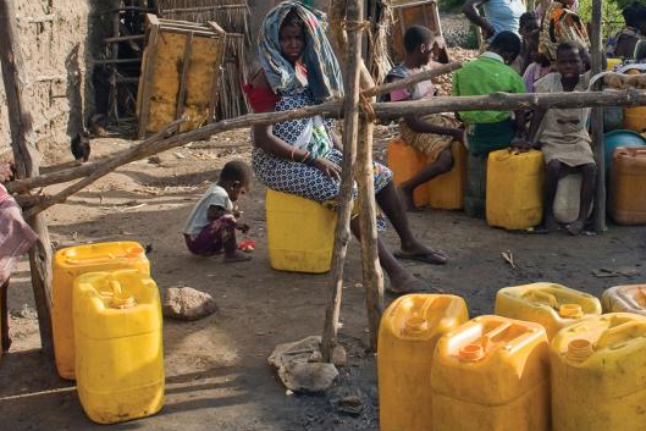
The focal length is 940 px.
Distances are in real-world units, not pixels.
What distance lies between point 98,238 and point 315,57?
218 centimetres

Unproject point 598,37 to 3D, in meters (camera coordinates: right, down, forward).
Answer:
(1.68, -1.09, 5.50)

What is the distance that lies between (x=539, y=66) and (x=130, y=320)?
4.04 meters

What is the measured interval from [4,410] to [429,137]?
347 cm

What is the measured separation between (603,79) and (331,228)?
1.77 meters

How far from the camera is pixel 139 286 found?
12.5ft

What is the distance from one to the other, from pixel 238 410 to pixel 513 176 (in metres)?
2.84

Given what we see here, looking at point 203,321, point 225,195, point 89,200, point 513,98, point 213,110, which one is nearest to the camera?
point 513,98

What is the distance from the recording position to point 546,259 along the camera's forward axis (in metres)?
5.64

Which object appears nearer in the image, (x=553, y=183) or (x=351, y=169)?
(x=351, y=169)

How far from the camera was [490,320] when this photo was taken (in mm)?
3320

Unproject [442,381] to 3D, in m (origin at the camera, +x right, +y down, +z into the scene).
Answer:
(0.39, 0.53, 3.04)

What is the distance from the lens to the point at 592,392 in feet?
9.55

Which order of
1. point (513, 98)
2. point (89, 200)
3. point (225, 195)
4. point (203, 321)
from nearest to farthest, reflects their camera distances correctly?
1. point (513, 98)
2. point (203, 321)
3. point (225, 195)
4. point (89, 200)

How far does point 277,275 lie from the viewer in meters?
5.54

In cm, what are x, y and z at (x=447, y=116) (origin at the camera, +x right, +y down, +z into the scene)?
(91, -72, 679)

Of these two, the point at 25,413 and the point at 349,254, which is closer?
the point at 25,413

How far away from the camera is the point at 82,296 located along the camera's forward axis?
3.73m

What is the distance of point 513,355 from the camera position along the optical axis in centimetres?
297

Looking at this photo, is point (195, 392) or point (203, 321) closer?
point (195, 392)

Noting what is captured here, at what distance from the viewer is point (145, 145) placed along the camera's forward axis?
398 centimetres

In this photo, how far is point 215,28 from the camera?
9954mm

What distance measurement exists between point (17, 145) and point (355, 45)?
5.02 feet
